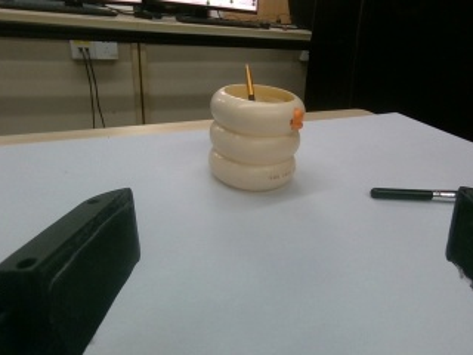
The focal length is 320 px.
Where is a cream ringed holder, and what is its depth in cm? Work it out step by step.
Pixel: (254, 138)
Edge pixels: (210, 135), (298, 140)
Size in the image = √((298 − 210)² + (140 − 135)²) = 88 px
Physical size ≈ 9.5 cm
Depth = focal length × physical size / size in the image = 320 × 9.5 / 88 = 34.5 cm
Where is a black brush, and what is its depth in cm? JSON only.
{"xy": [413, 194], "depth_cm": 37.2}
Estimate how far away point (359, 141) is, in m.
0.54
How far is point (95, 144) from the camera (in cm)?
41.7
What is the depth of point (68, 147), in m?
0.40
